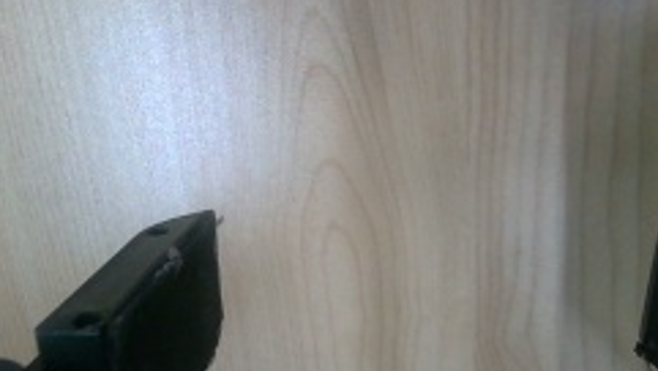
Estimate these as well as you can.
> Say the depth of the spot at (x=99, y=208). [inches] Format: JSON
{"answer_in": 7.8}
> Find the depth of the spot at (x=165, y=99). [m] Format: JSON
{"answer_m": 0.188}
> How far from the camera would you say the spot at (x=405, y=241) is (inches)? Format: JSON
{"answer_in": 7.7}
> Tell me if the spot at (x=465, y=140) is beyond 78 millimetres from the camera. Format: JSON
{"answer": true}
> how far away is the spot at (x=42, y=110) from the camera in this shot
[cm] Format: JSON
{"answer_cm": 19.0}
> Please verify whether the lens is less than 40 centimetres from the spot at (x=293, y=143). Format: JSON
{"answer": true}
